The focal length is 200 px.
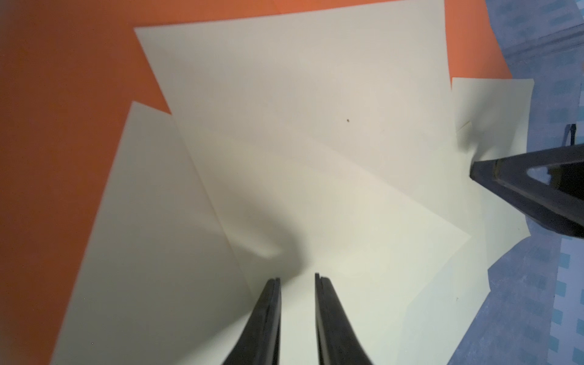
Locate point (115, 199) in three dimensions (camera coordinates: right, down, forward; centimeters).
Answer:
(-6.1, 0.7, 6.9)

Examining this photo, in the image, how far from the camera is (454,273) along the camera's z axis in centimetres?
18.4

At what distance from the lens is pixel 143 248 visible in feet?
0.24

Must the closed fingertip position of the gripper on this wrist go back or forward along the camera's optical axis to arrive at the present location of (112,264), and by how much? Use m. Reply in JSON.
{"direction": "back", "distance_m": 0.025}

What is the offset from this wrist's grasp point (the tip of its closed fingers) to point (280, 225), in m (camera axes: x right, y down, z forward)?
(-0.007, -0.029, 0.003)

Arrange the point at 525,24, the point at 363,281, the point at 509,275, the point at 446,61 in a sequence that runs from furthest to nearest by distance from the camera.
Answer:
1. the point at 509,275
2. the point at 525,24
3. the point at 446,61
4. the point at 363,281

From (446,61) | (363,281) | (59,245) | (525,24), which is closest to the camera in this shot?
(59,245)

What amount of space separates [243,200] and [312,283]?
59 mm

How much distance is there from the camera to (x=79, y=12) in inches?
2.43

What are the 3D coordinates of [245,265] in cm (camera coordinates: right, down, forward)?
(-2.2, 3.7, 9.1)

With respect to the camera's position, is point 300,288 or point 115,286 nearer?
point 115,286

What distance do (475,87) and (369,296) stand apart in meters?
0.19

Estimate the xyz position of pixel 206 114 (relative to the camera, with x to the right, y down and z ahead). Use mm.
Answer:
(-35, -23, 80)

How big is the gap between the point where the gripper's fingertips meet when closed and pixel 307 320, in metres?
0.03

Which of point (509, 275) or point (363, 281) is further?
point (509, 275)

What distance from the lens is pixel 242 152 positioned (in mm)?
87

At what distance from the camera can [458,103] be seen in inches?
6.45

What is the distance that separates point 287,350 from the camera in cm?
10.6

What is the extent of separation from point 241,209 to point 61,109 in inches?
2.50

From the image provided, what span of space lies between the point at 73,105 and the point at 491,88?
0.29 m

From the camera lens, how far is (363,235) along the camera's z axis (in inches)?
4.85

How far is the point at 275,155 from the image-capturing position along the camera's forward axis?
93mm

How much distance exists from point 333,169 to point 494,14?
23.1cm

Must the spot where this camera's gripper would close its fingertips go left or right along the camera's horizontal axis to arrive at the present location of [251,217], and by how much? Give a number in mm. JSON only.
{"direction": "left", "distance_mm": 20}

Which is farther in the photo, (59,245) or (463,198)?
(463,198)

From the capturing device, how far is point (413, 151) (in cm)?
13.7

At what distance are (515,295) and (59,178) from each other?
0.47 metres
